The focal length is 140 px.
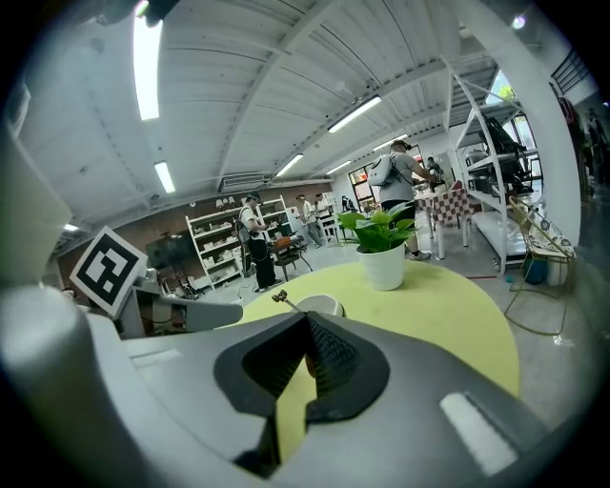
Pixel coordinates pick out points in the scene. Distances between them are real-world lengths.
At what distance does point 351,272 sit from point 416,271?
18.8cm

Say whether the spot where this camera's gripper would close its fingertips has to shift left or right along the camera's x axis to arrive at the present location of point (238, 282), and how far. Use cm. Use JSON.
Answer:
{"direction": "left", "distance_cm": 153.0}

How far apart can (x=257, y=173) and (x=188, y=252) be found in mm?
2823

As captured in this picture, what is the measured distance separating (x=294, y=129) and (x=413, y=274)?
3222 mm

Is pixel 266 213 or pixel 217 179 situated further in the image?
pixel 266 213

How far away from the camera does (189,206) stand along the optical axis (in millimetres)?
3209

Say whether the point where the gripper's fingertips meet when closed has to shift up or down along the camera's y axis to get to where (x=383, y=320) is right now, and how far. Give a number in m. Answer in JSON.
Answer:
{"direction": "down", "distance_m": 0.077}

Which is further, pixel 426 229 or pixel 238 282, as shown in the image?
pixel 238 282

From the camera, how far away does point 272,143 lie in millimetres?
2725

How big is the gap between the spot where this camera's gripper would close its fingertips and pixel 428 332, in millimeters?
190

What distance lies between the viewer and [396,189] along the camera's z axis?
4.396 ft

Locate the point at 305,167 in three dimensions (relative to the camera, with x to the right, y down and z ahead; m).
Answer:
(-0.063, -2.499, 4.511)

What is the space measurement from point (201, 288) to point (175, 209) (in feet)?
7.289

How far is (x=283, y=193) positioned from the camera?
4.662 meters

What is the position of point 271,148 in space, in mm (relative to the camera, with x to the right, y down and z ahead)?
(-828, -2142, 2907)

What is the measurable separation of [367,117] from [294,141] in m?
1.714

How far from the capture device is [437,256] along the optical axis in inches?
55.14

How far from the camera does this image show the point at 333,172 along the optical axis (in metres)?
4.554

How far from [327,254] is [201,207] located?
3.555m

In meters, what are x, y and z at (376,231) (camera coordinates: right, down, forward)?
(0.137, -0.021, 0.266)

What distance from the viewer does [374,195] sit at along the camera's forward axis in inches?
157.15

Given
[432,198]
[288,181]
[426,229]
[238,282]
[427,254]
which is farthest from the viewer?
[288,181]

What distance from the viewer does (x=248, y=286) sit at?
2.574 meters

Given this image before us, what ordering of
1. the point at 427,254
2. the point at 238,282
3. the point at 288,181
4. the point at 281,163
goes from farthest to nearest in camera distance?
the point at 288,181 > the point at 281,163 > the point at 238,282 > the point at 427,254

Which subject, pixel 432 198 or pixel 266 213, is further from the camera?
pixel 266 213

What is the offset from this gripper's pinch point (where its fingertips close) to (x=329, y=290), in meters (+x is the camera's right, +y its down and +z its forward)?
(0.067, 0.080, 0.272)

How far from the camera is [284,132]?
8.170 ft
